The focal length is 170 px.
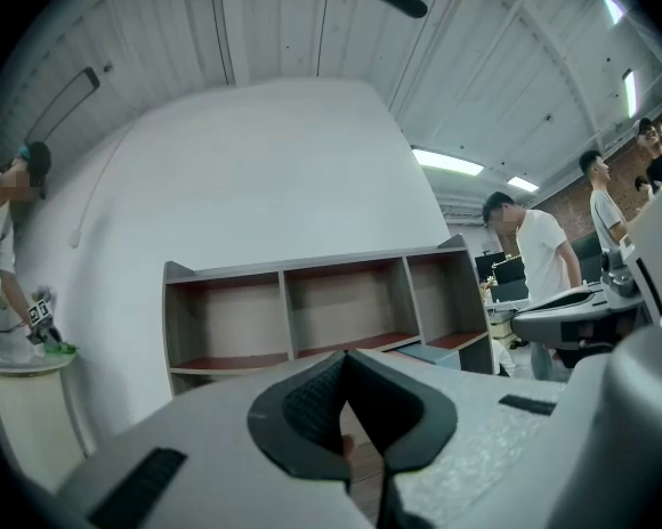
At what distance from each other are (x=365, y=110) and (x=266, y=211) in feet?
3.50

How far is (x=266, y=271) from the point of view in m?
0.45

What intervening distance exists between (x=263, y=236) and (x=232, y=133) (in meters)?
0.74

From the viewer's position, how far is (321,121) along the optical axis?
2.810ft

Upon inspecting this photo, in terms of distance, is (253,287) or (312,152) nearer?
(253,287)

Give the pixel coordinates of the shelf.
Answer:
[284,319]

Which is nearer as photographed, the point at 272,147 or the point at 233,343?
the point at 233,343

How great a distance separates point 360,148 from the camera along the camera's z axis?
0.80 meters

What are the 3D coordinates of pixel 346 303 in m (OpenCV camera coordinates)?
(0.050, 0.130, 0.553)

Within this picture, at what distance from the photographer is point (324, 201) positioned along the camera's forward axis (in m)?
0.66

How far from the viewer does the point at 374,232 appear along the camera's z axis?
0.64 meters

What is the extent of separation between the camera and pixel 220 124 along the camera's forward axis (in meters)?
0.81

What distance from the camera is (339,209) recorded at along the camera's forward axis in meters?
0.66

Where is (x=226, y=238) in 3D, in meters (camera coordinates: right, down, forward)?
(-0.385, -0.095, 0.583)

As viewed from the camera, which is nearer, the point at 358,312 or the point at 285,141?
the point at 358,312

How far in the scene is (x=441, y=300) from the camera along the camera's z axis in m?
0.58

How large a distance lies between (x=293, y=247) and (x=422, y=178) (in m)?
0.74

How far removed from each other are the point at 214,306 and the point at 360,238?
55.0 cm
